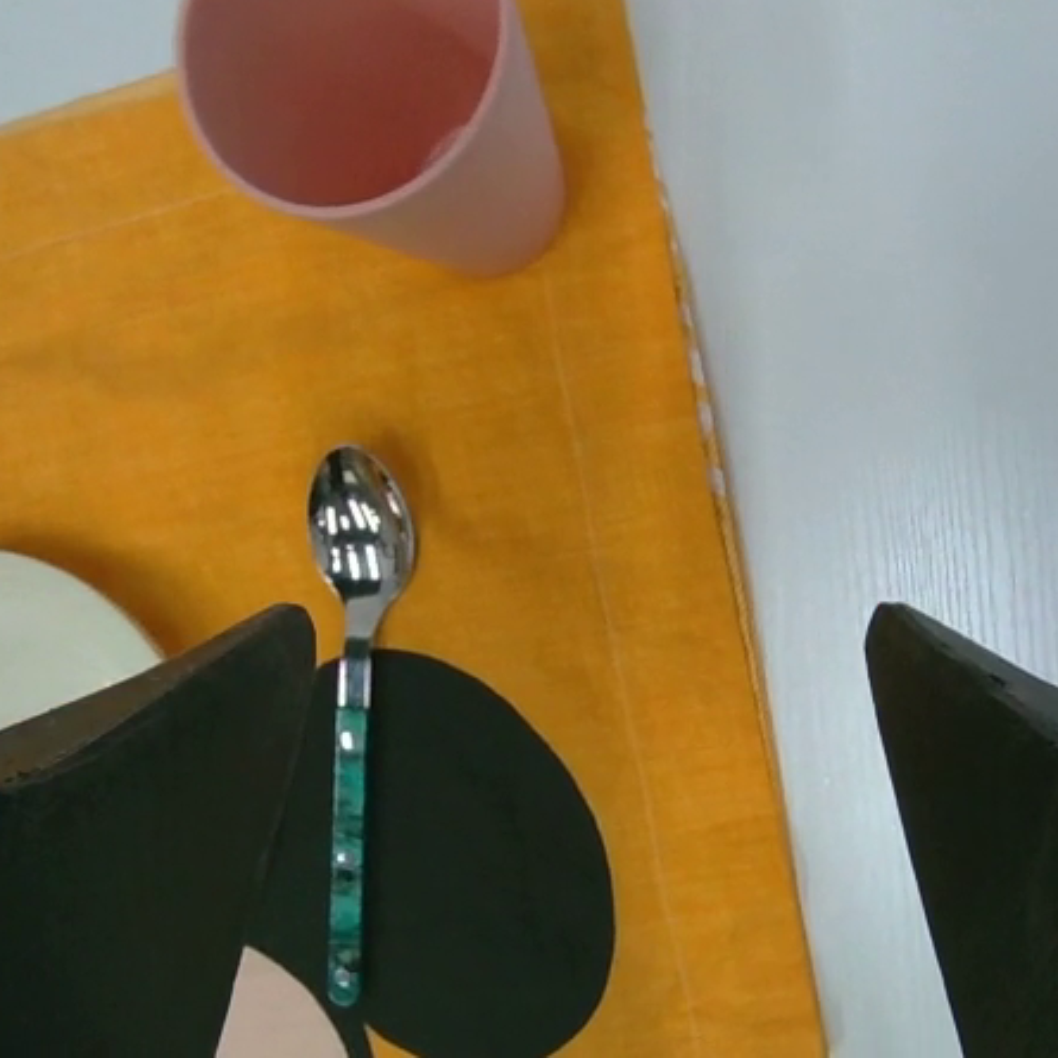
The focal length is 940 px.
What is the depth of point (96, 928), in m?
0.09
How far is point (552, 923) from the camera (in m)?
0.34
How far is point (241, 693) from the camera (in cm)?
11.9
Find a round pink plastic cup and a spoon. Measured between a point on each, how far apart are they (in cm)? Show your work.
Round pink plastic cup: at (355, 58), depth: about 28.1 cm
Spoon: at (360, 521), depth: about 33.0 cm
Gap across the image: about 14.3 cm
Depth gap = 33.0 - 28.1 = 4.9 cm
Distance = sqrt(gap across the image^2 + depth gap^2) = sqrt(14.3^2 + 4.9^2) = 15.1 cm
